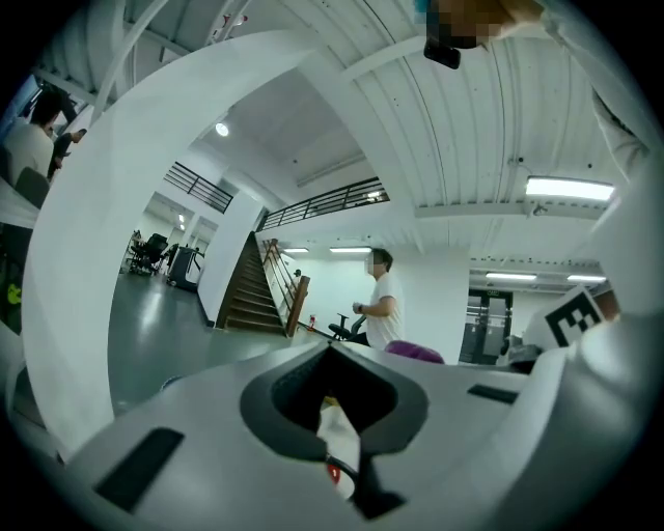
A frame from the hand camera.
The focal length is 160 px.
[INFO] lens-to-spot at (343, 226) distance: 3.06 meters
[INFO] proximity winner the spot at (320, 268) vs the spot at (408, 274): The spot at (408, 274)
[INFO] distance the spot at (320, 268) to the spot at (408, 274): 2.37 meters
